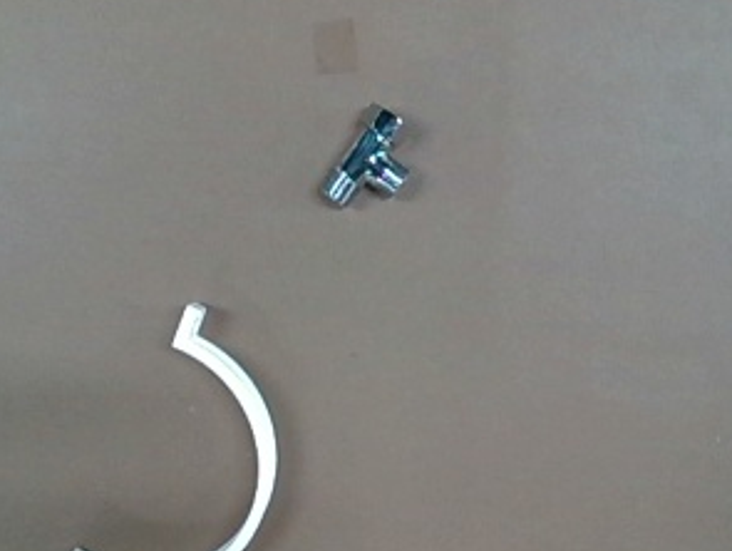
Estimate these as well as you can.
| distance between the white curved strip seen at (264, 450) and the small metal fitting seen at (363, 160) (mm) | 174 |
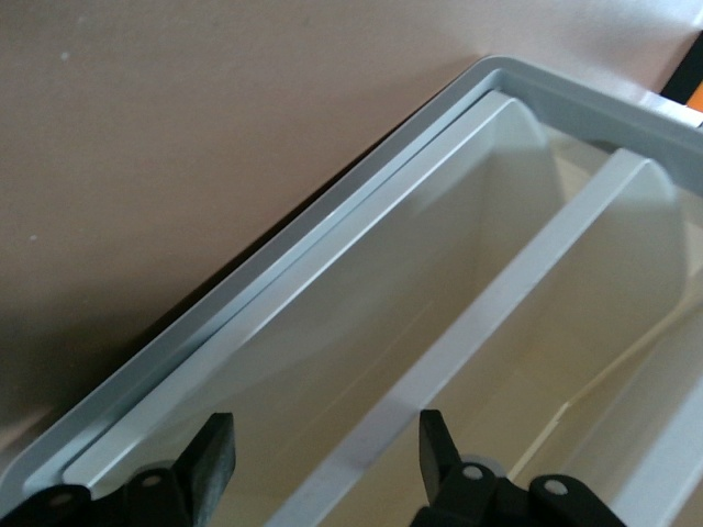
| distance between the lowest drawer seen at (363, 298) and point (219, 110) (mm) | 114 |
